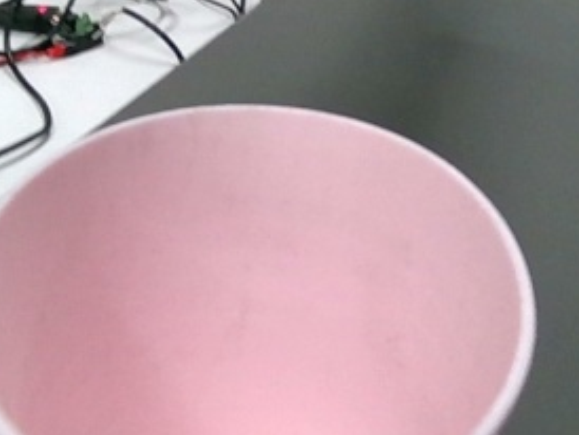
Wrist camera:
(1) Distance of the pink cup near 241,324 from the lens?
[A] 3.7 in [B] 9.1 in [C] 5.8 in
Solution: [C]
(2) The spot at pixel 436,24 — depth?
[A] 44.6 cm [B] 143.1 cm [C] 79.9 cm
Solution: [C]
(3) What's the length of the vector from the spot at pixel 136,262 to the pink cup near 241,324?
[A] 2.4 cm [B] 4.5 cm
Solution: [A]
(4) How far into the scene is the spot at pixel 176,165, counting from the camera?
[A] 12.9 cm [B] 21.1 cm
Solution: [A]
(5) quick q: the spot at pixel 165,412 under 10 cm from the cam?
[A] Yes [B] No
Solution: [B]
